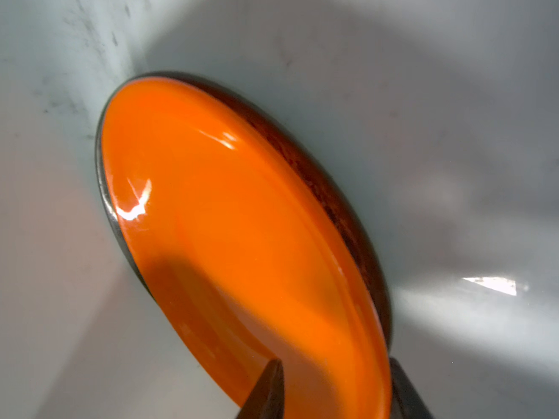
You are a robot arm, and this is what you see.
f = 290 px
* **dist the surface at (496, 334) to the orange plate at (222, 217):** 0.11 metres
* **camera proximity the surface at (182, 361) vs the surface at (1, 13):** The surface at (1, 13)
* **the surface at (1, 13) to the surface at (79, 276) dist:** 0.11 metres
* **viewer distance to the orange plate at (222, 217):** 0.12 metres
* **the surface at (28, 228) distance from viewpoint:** 0.15 metres
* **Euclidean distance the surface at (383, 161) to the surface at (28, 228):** 0.15 metres
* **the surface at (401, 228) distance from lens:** 0.09 metres
